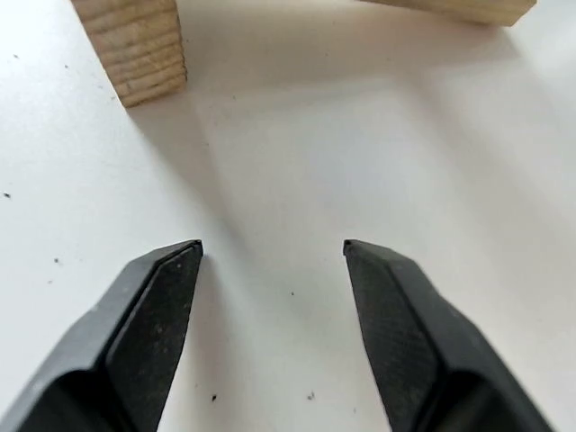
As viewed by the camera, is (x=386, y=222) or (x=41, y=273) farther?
(x=386, y=222)

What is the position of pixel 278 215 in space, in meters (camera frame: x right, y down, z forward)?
(-0.002, -0.007, 0.113)

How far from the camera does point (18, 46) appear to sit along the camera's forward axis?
0.110 m

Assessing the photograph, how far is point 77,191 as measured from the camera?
101 millimetres

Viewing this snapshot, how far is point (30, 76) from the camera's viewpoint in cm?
10.8

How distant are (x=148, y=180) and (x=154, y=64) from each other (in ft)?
0.141

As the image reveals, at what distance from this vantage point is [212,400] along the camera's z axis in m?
0.092

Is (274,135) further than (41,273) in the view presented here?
Yes

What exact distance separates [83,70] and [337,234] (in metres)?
0.126

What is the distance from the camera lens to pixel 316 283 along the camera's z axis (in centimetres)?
10.9

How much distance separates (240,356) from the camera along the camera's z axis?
9.7 centimetres

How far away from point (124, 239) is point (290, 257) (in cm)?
6.2

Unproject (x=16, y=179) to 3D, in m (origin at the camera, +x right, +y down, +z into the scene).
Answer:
(-0.096, -0.019, 0.098)

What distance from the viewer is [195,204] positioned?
0.108 metres

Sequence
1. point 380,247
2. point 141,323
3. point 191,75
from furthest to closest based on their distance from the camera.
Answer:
1. point 191,75
2. point 380,247
3. point 141,323

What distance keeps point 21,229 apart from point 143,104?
6.5cm

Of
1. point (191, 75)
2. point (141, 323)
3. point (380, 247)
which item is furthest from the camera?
point (191, 75)

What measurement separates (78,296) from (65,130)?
0.064m

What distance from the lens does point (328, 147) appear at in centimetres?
12.7

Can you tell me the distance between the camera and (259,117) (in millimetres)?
123

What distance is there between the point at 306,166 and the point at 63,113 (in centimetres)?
9.9

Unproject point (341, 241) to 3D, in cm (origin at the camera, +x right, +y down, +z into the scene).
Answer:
(2.5, 0.4, 11.5)
